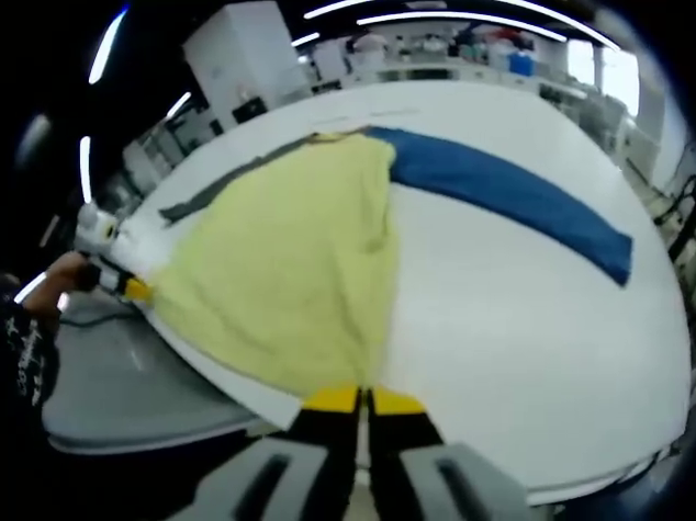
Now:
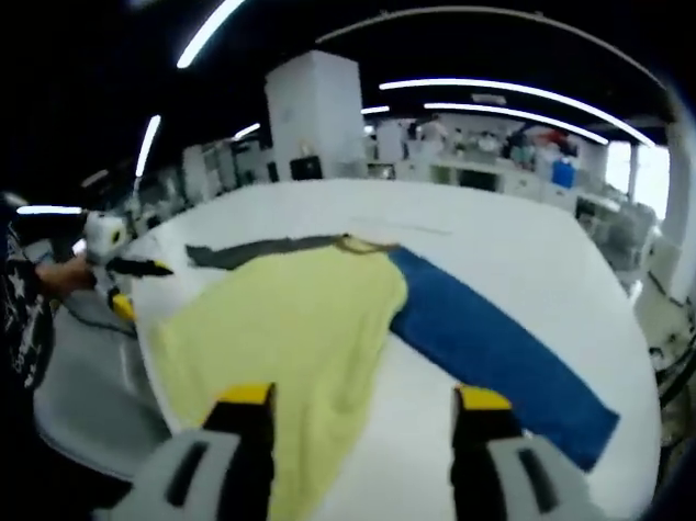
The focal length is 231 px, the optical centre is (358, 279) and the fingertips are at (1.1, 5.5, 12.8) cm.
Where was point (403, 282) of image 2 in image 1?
[388, 146]
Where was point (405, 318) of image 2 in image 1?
[401, 168]
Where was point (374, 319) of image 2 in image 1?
[372, 177]
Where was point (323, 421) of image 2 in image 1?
[357, 270]
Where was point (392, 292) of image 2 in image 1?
[380, 155]
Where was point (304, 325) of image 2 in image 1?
[303, 205]
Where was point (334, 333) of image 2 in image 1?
[336, 200]
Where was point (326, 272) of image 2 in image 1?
[307, 164]
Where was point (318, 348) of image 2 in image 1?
[325, 215]
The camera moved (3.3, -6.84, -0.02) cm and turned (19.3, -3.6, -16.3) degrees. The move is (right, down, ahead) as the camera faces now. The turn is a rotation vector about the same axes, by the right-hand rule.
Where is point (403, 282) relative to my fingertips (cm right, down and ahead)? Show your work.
In image 1: (388, 146)
Lens distortion: too large to triangulate
Depth ≈ 31.7 cm
Right of the camera = (x - centre x) × depth / focal length = (403 - 358) × 31.7 / 231 = 6.2 cm
Down from the camera = (y - centre y) × depth / focal length = (282 - 279) × 31.7 / 231 = 0.4 cm
Offset = (right, down, depth) - fingertips = (6.2, 0.4, 31.7) - (1.1, 5.5, 12.8) = (5.1, -5.1, 18.9) cm
Between the fingers? no
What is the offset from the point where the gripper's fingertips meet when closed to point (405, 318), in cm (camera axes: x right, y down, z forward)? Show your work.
In image 1: (401, 168)
Lens distortion: too large to triangulate
Depth ≈ 27.2 cm
Right of the camera ≈ 5.7 cm
Down from the camera ≈ 4.7 cm
Offset = (right, down, depth) - fingertips = (5.7, 4.7, 27.2) - (1.1, 5.5, 12.8) = (4.6, -0.8, 14.4) cm
Between the fingers? no
